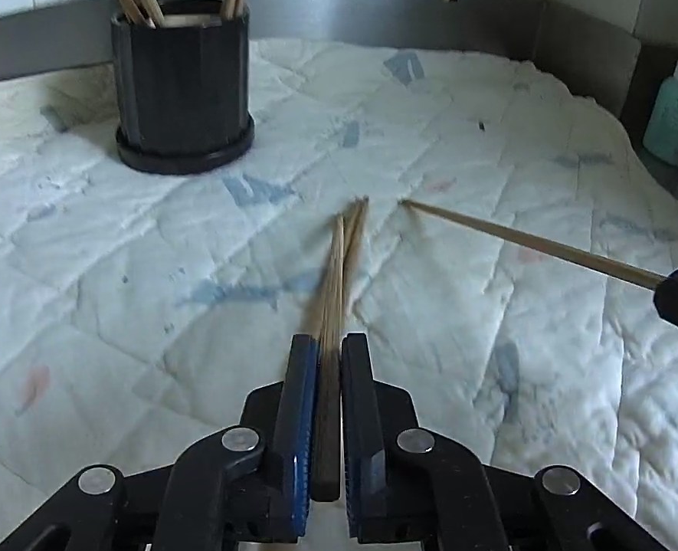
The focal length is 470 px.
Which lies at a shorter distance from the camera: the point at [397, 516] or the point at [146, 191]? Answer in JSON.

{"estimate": "point at [397, 516]"}

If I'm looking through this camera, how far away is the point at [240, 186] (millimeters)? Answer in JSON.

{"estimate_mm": 319}

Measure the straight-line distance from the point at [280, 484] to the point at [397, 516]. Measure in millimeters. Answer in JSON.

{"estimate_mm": 21}

